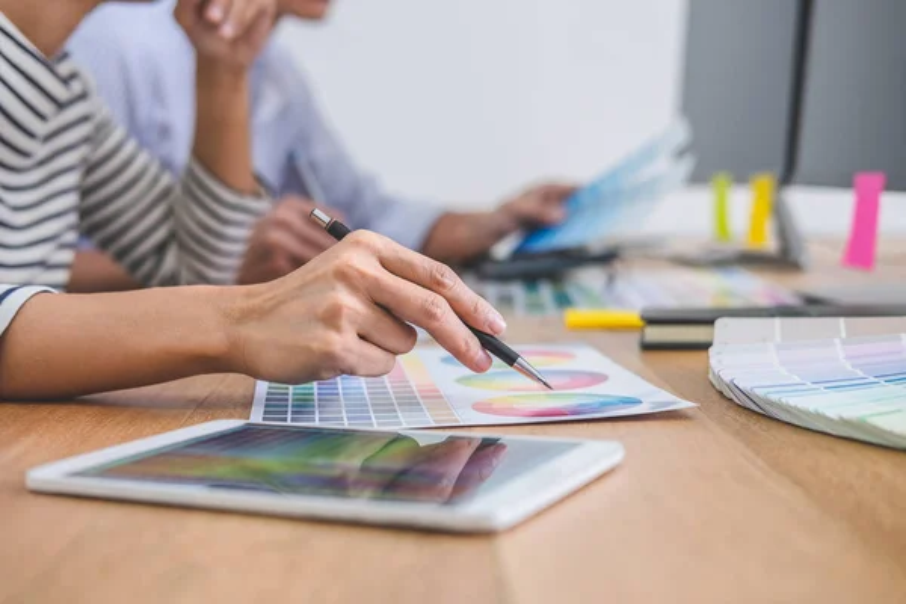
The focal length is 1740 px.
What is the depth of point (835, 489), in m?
0.692
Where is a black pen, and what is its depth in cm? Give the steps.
Position in the image: (483, 337)
Opposite edges: (311, 210), (553, 388)
Span in the image = √((553 - 311)² + (388 - 210)²) = 300 px
Real span ≈ 14.4 cm
Depth = focal length · real span / span in the image = 1740 · 14.4 / 300 = 83.5 cm
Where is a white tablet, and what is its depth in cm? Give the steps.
Position in the image: (340, 471)
Opposite edges: (32, 471), (612, 467)
Span in the image = √((612 - 32)² + (471 - 467)²) = 580 px
Real span ≈ 22.8 cm
Depth = focal length · real span / span in the image = 1740 · 22.8 / 580 = 68.4 cm
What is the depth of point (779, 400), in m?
0.788
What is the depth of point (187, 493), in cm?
66.4
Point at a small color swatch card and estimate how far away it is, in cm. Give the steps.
Position in the image: (468, 393)
Opposite edges: (254, 402), (692, 405)
Span in the image = √((692 - 254)² + (405 - 402)²) = 438 px
Real span ≈ 21.5 cm
Depth = focal length · real span / span in the image = 1740 · 21.5 / 438 = 85.4 cm
